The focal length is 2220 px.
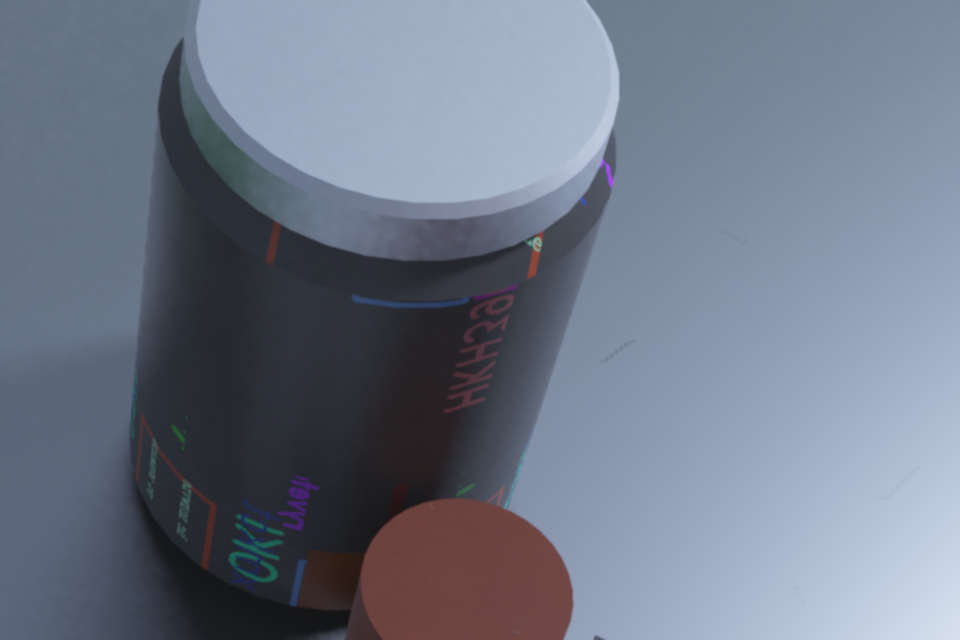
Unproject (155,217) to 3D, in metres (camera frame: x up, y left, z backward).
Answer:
(0.019, 0.061, -0.421)

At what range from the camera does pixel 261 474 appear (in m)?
0.437

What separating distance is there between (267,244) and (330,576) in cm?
9.6

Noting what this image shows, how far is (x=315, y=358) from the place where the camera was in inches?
15.94

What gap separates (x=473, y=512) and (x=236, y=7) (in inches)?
4.36

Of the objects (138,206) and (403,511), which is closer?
(403,511)

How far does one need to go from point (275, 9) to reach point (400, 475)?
95 millimetres

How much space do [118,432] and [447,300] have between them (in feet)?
0.430

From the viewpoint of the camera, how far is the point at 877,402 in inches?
21.27

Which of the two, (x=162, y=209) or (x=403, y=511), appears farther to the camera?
(x=403, y=511)

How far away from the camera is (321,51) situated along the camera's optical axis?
39.7cm

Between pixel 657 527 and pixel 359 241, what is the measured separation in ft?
0.489

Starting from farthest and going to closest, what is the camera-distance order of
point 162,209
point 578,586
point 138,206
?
point 138,206, point 578,586, point 162,209

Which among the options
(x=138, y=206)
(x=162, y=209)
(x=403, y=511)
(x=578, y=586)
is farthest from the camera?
(x=138, y=206)

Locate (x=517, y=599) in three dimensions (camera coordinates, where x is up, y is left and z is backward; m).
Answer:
(-0.054, -0.007, -0.429)

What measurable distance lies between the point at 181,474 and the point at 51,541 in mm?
41

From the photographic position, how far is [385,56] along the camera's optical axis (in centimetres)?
39.9

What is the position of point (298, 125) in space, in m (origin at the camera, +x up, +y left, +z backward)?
(0.034, 0.031, -0.385)

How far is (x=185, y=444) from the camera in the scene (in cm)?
44.6

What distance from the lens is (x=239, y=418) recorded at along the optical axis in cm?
42.7

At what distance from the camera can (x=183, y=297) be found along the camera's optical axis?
0.417m

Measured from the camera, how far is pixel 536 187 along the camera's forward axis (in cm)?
38.7
